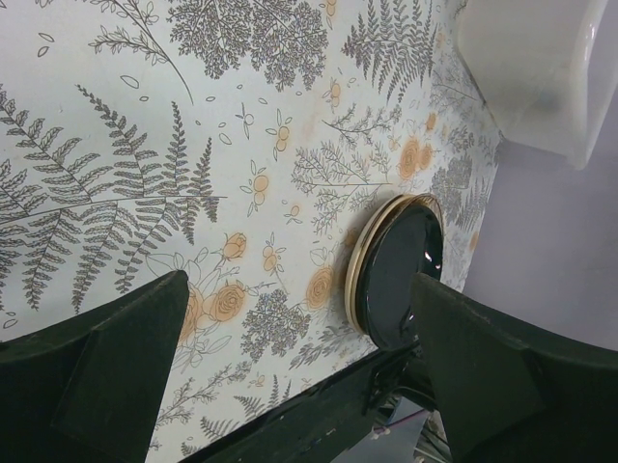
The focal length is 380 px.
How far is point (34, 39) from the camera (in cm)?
13.9
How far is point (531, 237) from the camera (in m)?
0.69
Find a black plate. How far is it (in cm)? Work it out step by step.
Position in the image: (404, 250)
Edges: (371, 339), (427, 207)
Size in the image = √((427 - 371)² + (339 - 207)²) = 143 px
Real size ≈ 14.3 cm
Distance from the camera = focal length × real size / size in the image = 380 × 14.3 / 143 = 38.0 cm
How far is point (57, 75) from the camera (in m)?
0.15
